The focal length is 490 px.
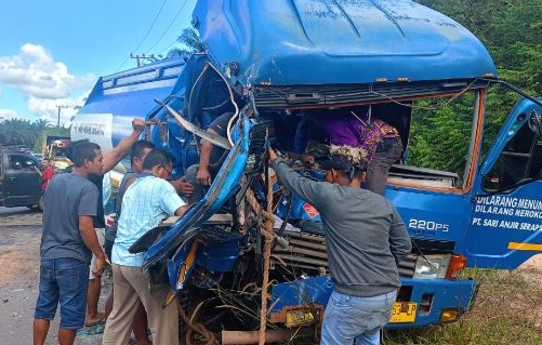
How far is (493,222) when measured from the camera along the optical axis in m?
3.52

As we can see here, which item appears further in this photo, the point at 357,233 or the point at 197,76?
the point at 197,76

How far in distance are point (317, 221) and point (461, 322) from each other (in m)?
1.53

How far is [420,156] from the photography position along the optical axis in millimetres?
8211

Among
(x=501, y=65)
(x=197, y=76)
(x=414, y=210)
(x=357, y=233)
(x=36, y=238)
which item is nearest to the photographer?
(x=357, y=233)

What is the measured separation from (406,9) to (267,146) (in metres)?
1.76

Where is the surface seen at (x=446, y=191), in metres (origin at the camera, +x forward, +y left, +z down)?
(3.38, -1.21, 0.13)

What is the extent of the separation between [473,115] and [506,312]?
2.12 m

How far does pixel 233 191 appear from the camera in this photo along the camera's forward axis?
109 inches

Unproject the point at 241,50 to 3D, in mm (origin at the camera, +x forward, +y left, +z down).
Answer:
(3081, 185, -776)

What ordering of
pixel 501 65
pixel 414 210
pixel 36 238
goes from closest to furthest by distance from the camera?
1. pixel 414 210
2. pixel 36 238
3. pixel 501 65

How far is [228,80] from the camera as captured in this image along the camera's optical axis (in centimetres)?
323

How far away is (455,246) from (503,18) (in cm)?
1046

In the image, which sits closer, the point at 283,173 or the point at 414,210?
the point at 283,173

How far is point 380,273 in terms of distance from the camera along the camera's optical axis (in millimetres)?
2671

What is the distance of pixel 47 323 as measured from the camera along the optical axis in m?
3.68

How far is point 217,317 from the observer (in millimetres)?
3939

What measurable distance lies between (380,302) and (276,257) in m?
0.74

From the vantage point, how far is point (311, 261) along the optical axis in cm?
321

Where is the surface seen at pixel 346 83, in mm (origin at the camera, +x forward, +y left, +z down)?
(3106, -483, -567)

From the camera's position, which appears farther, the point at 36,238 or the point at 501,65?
the point at 501,65

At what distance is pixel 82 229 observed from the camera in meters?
3.60

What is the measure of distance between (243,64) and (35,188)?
37.1ft
